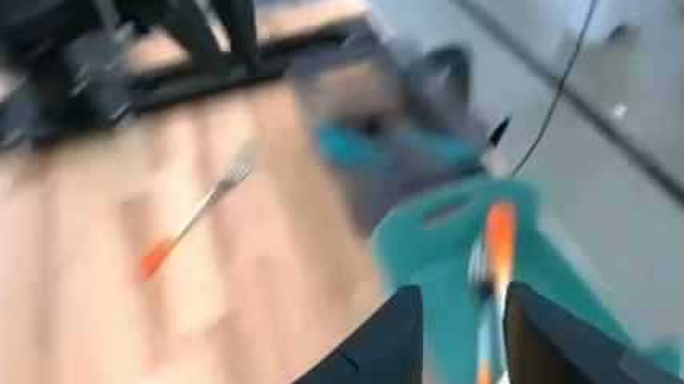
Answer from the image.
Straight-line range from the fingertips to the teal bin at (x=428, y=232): 12.2 inches.
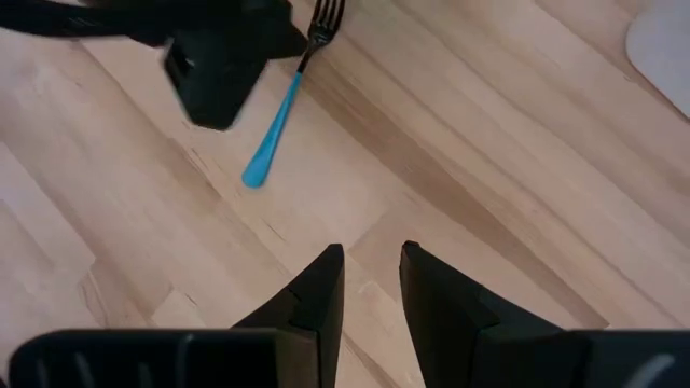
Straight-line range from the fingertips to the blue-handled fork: 7.4 inches.
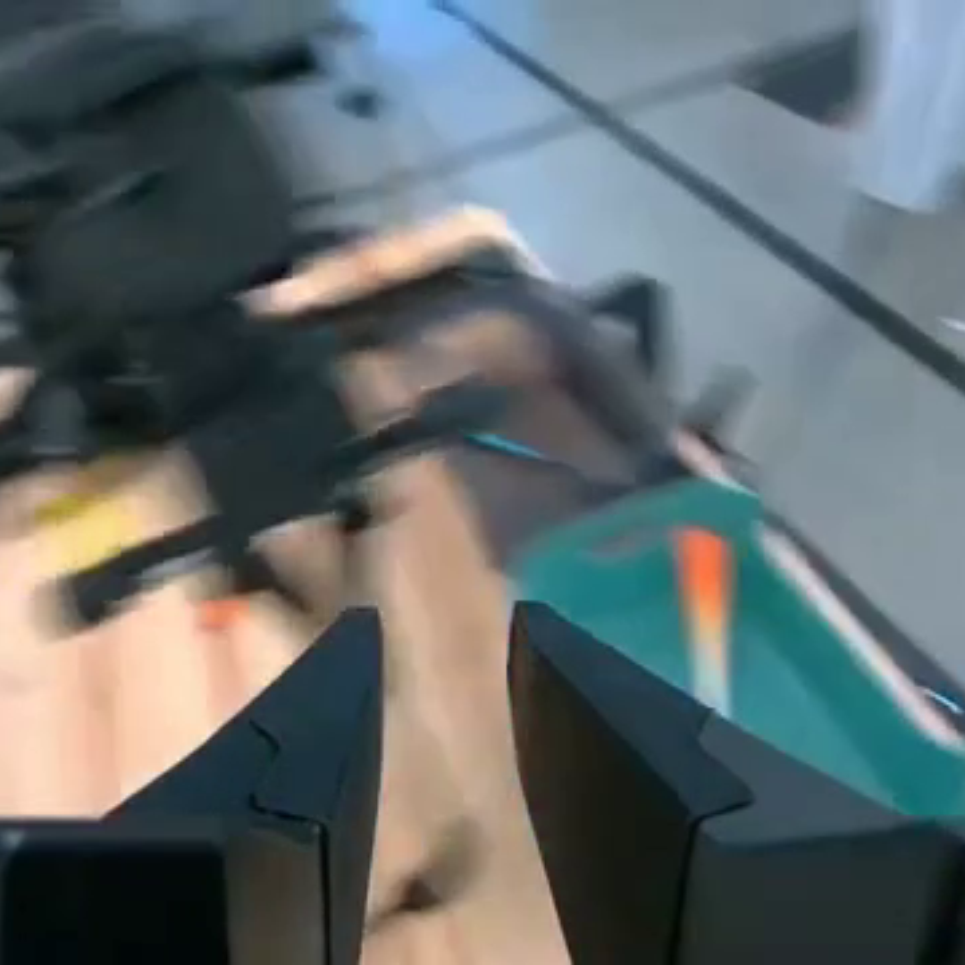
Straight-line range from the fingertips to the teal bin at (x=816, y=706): 16.3 inches.
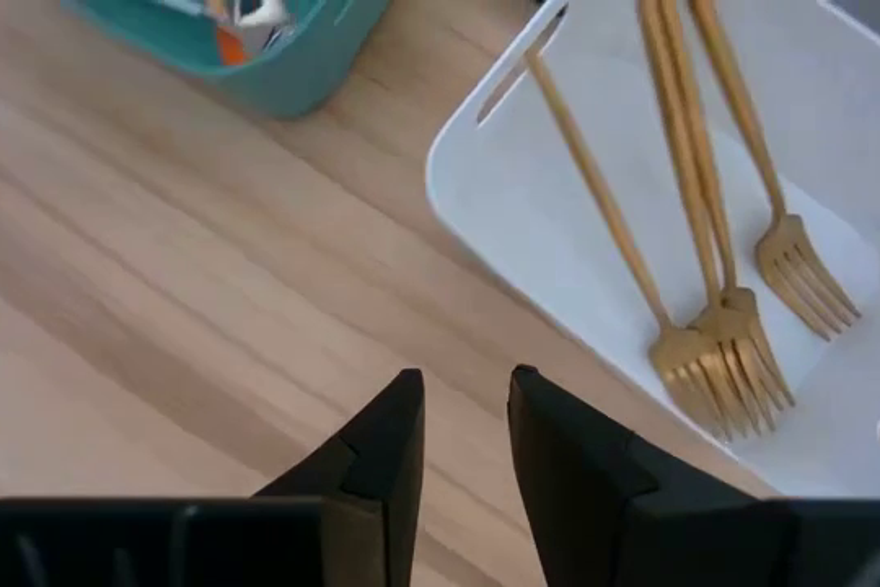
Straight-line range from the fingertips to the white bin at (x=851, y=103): 7.4 inches.
